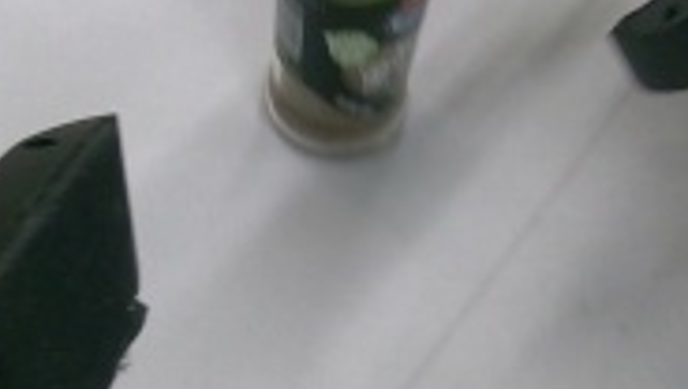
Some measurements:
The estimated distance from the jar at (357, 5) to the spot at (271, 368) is 88 millimeters.
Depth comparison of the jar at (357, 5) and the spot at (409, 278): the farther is the spot at (409, 278).
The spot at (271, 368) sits 198 millimeters from the camera.
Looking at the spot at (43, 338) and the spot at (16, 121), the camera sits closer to the spot at (43, 338).
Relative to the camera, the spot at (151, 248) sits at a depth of 212 millimeters.
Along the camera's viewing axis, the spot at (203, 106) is 238 millimeters out.
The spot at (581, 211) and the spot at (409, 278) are 57 millimeters apart.
